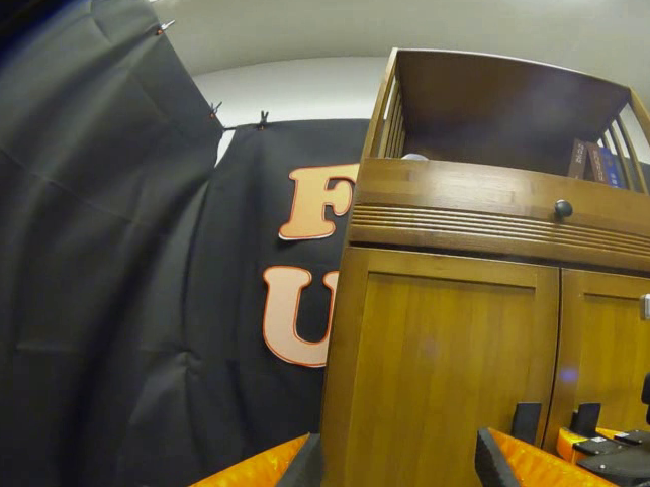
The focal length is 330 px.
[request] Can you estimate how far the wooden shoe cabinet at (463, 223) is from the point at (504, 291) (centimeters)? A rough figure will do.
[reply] About 11 centimeters
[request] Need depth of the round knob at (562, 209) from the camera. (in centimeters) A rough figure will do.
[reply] About 33 centimeters
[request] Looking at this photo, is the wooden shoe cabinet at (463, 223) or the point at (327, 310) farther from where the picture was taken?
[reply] The point at (327, 310)
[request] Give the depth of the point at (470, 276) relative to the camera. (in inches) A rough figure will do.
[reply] About 14 inches
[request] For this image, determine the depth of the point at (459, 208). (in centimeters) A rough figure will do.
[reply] About 39 centimeters
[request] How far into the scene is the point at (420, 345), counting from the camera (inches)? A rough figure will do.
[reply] About 13 inches
